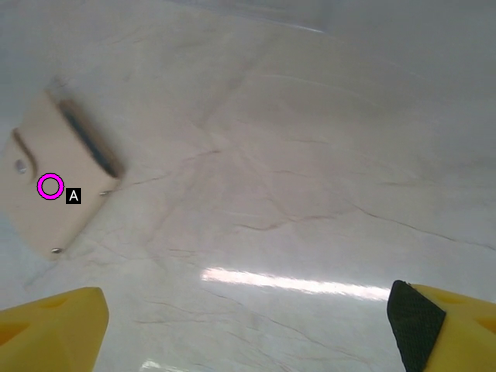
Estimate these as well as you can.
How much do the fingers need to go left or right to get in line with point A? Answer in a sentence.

The sideways correction needed to align the end effector with point A is 14.1 centimetres to the left.

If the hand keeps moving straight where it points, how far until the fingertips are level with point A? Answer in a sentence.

Only counting the approach direction, point A is forward of the fingertip plane by 12.7 centimetres.

